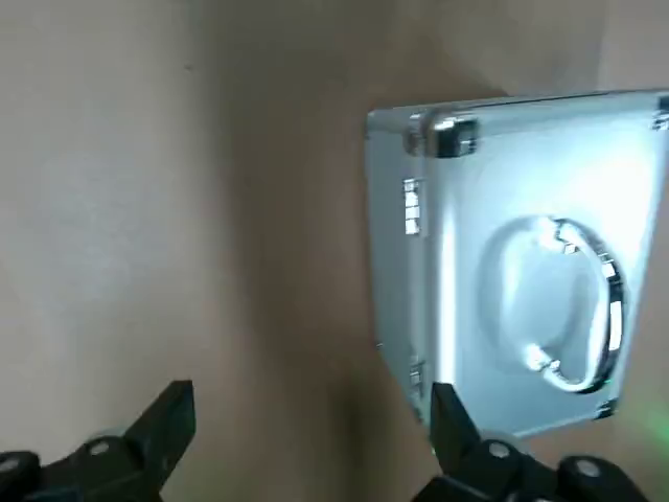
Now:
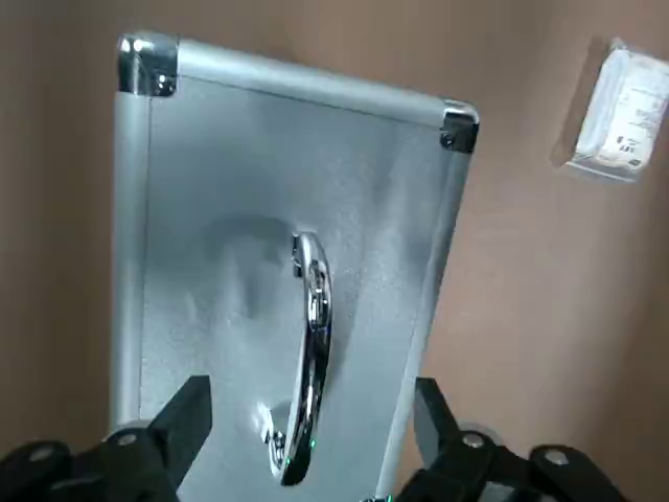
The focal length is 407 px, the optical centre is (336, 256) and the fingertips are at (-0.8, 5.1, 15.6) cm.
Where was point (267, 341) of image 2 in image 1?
[532, 301]
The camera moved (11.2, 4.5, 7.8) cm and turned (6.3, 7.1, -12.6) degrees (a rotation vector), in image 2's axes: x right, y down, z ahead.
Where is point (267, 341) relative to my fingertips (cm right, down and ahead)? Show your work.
Match in image 1: (532, 301)
Lens distortion: small
Corrected for the turn = (532, 301) rotated by (-6.3, -7.1, 12.6) degrees = (458, 379)
Shift in x = 458 - 267 = 191 px
Pixels from centre = 458 - 336 = 122 px
Depth = (focal length * move right - pixels from centre * move ahead) / shift = (407 * 11.2 - 122 * 7.8) / 191 = (4558.4 - 951.6) / 191 = 3606.8 / 191 = 18.9 cm
Right of the camera = (x - centre x) * depth / focal length = (267 - 336) * 18.9 / 407 = -3.2 cm
Down from the camera = (y - centre y) * depth / focal length = (341 - 256) * 18.9 / 407 = 3.9 cm
From the fingertips = (right, down, depth) - fingertips = (-3.2, 3.9, 18.9) - (-0.8, 5.1, 15.6) = (-2.4, -1.2, 3.3) cm
Would closing now pinch that exact spot? no
